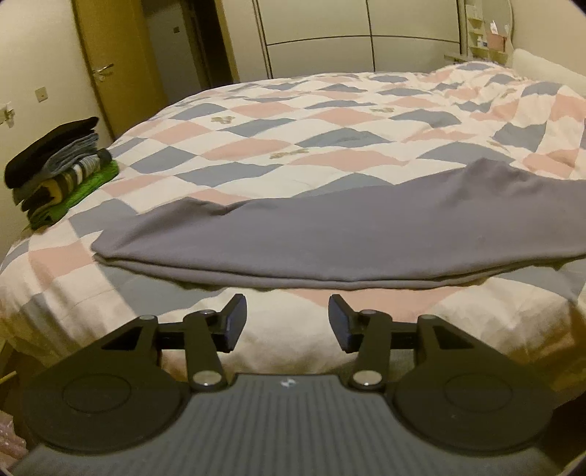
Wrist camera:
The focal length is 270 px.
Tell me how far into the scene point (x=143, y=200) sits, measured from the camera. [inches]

17.9 inches

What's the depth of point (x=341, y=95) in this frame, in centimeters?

86.1 centimeters

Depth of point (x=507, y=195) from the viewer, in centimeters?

29.8 centimeters

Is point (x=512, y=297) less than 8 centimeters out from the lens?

No

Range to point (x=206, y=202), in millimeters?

363 millimeters

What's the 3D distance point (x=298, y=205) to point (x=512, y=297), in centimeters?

28.2 centimeters

